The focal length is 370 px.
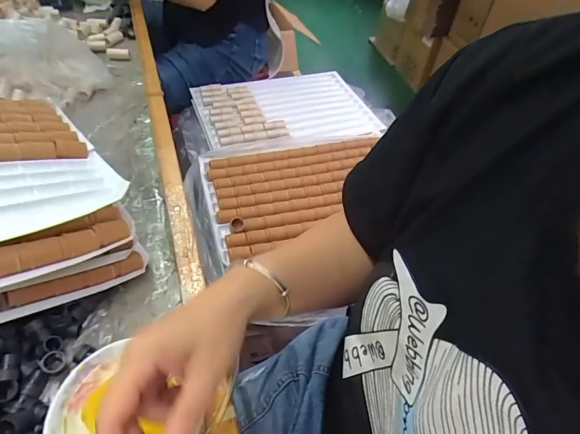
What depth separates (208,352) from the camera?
0.782 feet

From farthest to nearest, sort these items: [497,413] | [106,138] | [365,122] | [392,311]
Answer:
[365,122] > [106,138] > [392,311] > [497,413]

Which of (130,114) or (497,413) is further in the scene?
(130,114)

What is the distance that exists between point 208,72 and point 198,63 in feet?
0.12

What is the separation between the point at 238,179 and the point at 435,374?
58.2 centimetres

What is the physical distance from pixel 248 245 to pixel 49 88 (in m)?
0.45

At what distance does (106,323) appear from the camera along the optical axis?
1.387 feet

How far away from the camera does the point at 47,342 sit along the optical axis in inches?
14.92

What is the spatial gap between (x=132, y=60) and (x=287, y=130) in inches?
15.42

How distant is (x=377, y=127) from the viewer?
3.273ft

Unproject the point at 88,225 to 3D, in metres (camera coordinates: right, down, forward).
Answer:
(-0.210, 0.009, 0.387)

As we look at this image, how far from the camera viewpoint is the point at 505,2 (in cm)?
116.1

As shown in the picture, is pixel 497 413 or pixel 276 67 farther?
pixel 276 67

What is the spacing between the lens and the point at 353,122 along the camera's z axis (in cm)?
101.1

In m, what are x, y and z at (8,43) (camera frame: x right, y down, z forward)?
(-0.426, -0.263, 0.563)

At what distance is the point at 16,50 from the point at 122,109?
18.1cm

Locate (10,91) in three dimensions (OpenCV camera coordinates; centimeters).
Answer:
(-46.7, -21.0, 62.2)

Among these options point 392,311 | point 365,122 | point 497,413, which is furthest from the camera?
point 365,122

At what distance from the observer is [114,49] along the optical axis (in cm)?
83.1

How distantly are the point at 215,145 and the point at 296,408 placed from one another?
26.51 inches

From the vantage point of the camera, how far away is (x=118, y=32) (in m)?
0.88

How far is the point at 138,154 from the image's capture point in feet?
2.04

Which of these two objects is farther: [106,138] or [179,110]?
[179,110]
